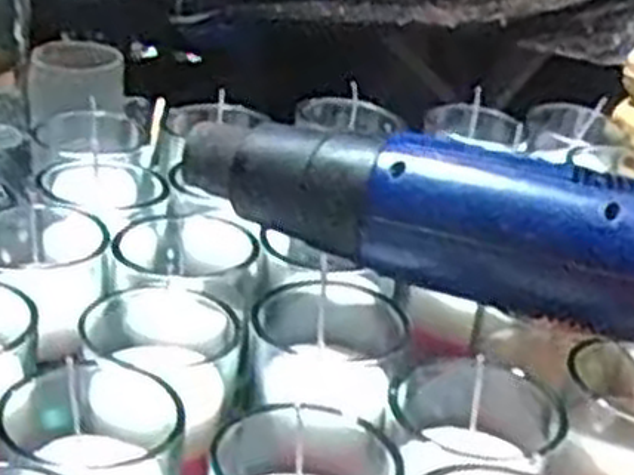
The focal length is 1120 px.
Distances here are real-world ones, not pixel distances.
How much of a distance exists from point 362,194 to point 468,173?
0.05 metres

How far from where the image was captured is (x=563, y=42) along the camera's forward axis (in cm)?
184.0

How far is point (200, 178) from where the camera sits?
555 millimetres

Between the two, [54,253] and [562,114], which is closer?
[54,253]

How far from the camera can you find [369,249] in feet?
1.73

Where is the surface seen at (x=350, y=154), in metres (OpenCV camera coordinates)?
(0.015, -0.039, 0.521)

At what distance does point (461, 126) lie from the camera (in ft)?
2.53

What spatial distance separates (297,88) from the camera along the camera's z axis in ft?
6.71

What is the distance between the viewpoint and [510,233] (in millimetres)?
491

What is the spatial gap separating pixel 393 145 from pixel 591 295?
11.3cm

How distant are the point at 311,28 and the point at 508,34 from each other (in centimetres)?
37.3

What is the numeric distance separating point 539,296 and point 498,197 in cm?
4.8

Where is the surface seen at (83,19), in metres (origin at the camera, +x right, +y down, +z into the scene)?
(-0.320, -0.298, 1.528)

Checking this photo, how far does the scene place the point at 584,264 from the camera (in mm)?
483

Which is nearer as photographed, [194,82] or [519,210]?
[519,210]

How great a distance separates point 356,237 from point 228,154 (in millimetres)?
75

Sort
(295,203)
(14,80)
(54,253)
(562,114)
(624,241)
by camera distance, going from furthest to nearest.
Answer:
(14,80) > (562,114) > (54,253) > (295,203) > (624,241)

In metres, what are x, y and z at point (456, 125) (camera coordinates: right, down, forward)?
(0.096, -0.077, 0.771)

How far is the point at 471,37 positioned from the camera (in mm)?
1797

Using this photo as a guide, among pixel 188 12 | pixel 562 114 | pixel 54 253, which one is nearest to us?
pixel 54 253

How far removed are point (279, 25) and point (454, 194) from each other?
44.57 inches

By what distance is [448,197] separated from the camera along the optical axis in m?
0.50

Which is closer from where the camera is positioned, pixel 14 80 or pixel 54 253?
pixel 54 253
